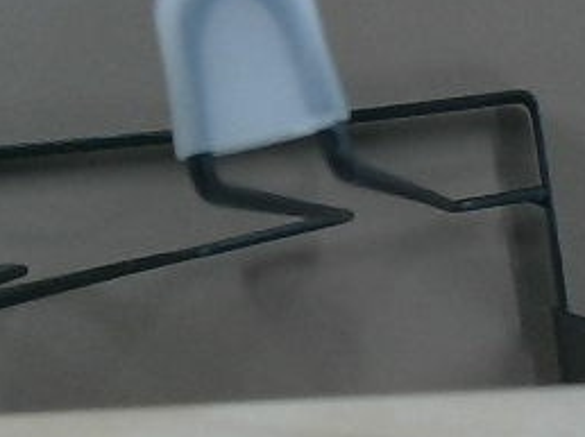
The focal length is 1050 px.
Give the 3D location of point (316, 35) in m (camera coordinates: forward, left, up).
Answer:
(0.127, -0.003, 0.022)

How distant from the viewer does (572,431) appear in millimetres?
100

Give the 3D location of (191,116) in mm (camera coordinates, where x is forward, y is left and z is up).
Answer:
(127, 12, 12)

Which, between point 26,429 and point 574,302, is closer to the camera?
point 26,429

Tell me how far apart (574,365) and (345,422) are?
0.507 ft

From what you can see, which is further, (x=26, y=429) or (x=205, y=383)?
(x=205, y=383)

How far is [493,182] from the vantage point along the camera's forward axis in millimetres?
277

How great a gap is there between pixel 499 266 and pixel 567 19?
0.067 metres

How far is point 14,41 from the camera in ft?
0.985

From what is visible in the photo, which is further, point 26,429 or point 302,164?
point 302,164

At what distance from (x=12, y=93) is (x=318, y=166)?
0.292ft

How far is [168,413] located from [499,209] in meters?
0.181

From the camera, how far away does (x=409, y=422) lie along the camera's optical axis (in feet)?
0.339

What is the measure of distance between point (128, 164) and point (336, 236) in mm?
61

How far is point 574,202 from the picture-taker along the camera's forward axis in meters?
0.273

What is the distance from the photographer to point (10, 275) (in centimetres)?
29.4

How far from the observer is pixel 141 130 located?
0.293 meters

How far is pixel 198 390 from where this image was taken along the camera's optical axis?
11.17 inches

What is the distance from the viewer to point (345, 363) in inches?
10.94

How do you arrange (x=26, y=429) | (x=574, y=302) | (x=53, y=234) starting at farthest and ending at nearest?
(x=53, y=234)
(x=574, y=302)
(x=26, y=429)

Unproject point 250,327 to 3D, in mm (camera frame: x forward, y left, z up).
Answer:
(283, 11, -29)

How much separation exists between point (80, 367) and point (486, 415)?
20.3 centimetres

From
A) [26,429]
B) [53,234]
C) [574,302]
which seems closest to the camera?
[26,429]
